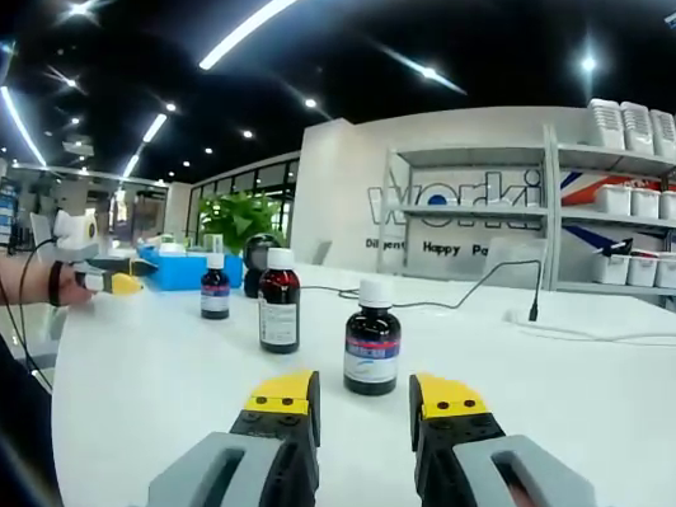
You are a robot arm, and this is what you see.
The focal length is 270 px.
Query: How far from the camera would you say the spot at [179, 167] is?
(1) 10.1 ft (2) 18.4 ft
Result: 2
Query: What distance is the spot at [177, 207] from the camera at?
(1) 19.9 ft (2) 9.4 ft
Result: 1
Query: Which is further into the scene, the spot at [491, 106] or the spot at [314, 156]?
(1) the spot at [491, 106] (2) the spot at [314, 156]
Result: 2
Query: Quick one: depth of the spot at [419, 123]?
(1) 9.3 ft (2) 5.6 ft
Result: 1
